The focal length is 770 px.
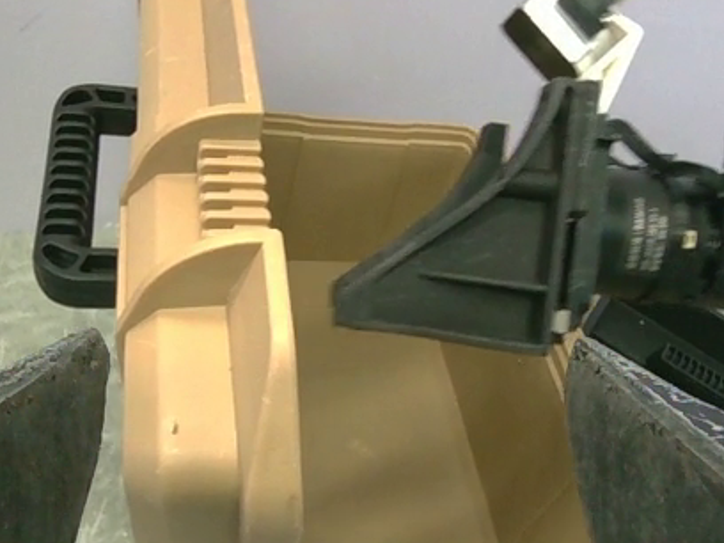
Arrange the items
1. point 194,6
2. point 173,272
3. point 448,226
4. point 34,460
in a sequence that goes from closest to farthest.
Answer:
point 34,460, point 173,272, point 448,226, point 194,6

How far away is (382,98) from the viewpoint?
75.3 centimetres

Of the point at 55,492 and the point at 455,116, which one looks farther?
the point at 455,116

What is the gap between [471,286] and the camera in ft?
0.939

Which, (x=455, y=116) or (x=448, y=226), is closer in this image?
(x=448, y=226)

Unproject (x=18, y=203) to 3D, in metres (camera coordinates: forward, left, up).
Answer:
(0.700, 0.314, 0.063)

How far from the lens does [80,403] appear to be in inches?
5.27

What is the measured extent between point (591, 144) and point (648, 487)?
0.192 meters

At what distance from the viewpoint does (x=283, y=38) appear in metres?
0.661

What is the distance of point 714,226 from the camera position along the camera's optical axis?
31.4 centimetres

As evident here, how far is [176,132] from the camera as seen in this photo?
235 mm

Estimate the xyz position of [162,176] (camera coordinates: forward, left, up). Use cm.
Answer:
(24.2, 6.3, 3.0)

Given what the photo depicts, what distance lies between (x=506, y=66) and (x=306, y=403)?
393 mm

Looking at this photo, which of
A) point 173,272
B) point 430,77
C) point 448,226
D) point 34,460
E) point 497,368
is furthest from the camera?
point 430,77

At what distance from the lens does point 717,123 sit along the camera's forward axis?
0.975 meters

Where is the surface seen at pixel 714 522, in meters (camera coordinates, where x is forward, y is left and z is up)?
(0.086, -0.040, -0.028)

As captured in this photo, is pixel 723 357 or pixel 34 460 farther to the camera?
pixel 723 357

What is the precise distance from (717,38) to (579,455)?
2.791ft

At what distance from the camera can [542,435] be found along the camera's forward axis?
55.2 cm

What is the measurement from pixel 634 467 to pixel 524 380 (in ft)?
1.568

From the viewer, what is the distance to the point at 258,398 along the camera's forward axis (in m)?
0.172

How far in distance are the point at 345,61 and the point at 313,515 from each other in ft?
1.304

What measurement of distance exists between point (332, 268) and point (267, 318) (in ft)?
1.894
